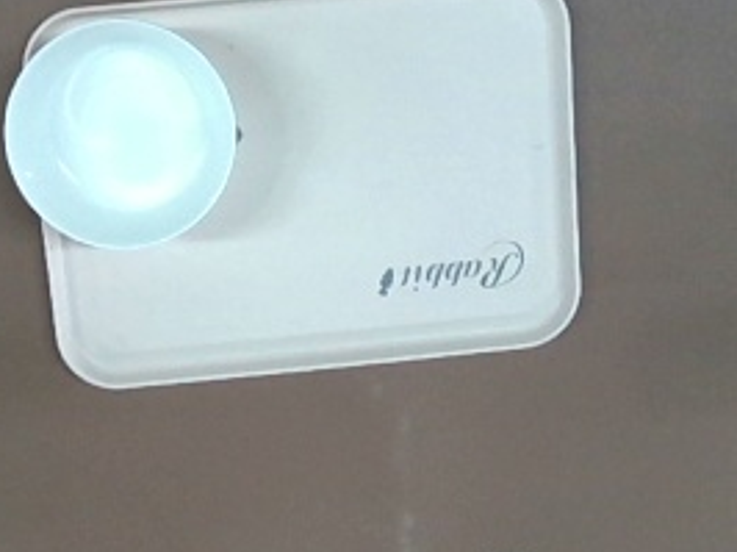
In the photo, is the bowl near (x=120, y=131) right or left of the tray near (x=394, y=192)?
Left
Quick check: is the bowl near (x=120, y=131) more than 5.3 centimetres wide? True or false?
True
